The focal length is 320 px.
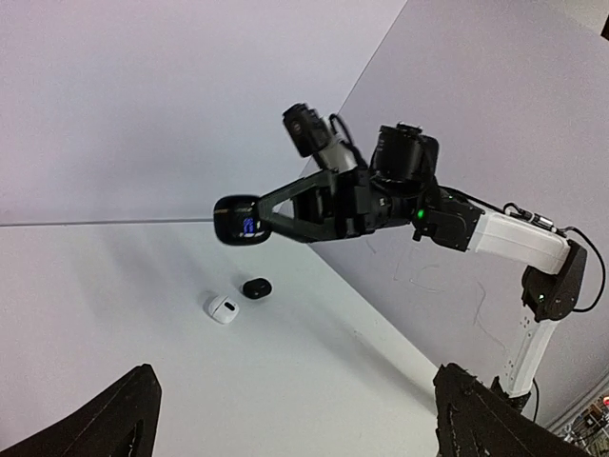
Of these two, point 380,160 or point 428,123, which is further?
point 428,123

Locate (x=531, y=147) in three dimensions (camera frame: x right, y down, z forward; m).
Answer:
(0.560, -0.180, 0.614)

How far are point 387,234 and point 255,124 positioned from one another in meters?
0.440

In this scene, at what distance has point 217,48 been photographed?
0.505m

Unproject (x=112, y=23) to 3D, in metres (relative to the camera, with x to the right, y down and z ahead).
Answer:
(-0.259, -0.283, 0.349)

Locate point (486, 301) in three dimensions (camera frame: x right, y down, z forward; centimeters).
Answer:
(47.4, 19.4, 69.3)

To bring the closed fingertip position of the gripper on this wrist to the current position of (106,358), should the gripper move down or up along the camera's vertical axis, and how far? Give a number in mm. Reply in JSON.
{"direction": "down", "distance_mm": 117}

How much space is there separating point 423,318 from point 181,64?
0.802m

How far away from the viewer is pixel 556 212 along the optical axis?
589 mm

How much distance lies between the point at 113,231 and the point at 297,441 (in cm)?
46.9

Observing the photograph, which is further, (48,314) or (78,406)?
(48,314)

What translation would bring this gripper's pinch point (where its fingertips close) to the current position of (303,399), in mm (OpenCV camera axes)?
(12, 218, 357)

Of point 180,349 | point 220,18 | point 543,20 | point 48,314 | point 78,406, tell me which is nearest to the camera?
point 78,406

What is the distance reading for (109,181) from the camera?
1.716 ft

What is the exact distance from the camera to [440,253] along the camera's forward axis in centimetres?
76.1

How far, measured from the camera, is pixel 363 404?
0.498m

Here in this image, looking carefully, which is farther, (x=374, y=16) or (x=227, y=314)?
(x=374, y=16)

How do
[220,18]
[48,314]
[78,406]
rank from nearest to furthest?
[78,406]
[48,314]
[220,18]

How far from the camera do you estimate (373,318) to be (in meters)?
0.770

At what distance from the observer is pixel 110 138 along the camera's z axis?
0.472 meters

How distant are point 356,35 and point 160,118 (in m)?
0.532

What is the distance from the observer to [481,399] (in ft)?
0.224

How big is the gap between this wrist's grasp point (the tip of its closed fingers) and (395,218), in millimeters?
278

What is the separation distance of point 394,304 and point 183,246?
0.562m

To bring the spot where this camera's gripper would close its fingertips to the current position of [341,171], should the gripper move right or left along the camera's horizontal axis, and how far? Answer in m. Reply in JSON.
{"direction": "right", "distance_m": 0.046}

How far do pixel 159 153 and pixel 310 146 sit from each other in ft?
1.222

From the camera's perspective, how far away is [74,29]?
1.032ft
